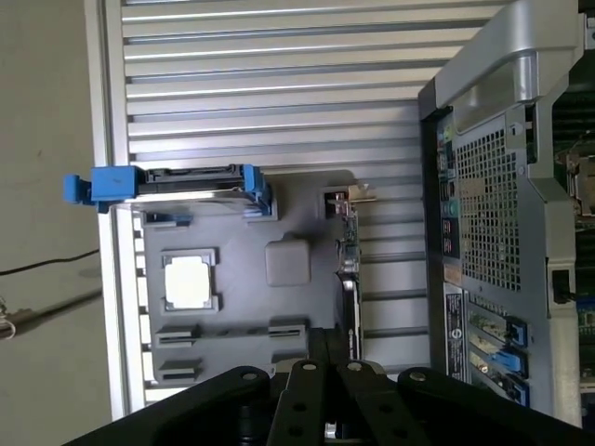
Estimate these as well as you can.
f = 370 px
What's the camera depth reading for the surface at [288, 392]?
3.8 inches
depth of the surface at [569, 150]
14.1 inches
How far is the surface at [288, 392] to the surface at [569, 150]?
15.5 inches
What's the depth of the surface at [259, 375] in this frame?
4.2 inches
